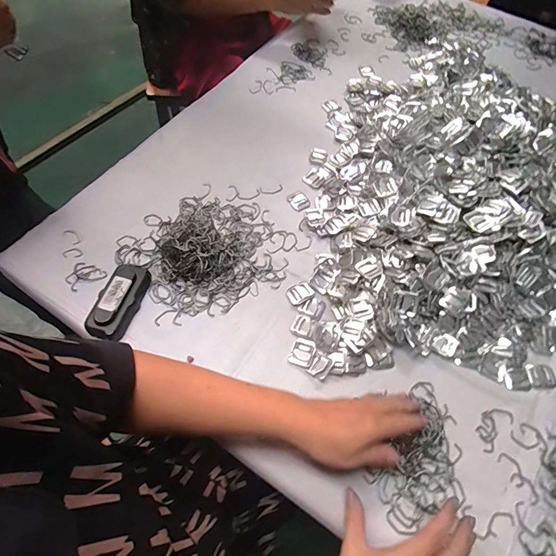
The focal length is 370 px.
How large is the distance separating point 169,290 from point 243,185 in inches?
8.89

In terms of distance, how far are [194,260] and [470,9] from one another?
3.542 ft

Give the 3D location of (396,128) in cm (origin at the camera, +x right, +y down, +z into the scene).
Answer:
(22.0, -27.8, 68.5)

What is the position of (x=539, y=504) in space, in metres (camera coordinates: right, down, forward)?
(0.292, 0.253, 0.412)

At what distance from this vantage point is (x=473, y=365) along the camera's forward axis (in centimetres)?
49.0

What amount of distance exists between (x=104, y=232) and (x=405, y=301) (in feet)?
1.49

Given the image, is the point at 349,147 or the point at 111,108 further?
the point at 111,108

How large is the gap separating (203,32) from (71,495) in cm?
99.6

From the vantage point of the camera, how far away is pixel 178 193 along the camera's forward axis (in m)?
0.61

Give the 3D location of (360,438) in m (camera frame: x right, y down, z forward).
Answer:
(0.081, 0.158, 0.363)

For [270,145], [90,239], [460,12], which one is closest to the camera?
[90,239]

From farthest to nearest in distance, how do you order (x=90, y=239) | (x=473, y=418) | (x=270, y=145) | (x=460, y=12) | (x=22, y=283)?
(x=460, y=12), (x=270, y=145), (x=90, y=239), (x=22, y=283), (x=473, y=418)

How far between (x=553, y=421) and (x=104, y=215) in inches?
27.04

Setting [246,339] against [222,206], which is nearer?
[246,339]

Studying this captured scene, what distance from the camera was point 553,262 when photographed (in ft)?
1.74

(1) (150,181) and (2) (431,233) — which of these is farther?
(1) (150,181)

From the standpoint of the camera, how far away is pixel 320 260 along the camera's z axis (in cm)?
55.8

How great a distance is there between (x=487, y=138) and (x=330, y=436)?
0.53m

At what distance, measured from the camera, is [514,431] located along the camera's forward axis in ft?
1.48

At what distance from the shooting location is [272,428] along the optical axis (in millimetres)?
363

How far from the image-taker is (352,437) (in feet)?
1.19

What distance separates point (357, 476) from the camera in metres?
0.42

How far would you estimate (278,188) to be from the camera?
0.63m
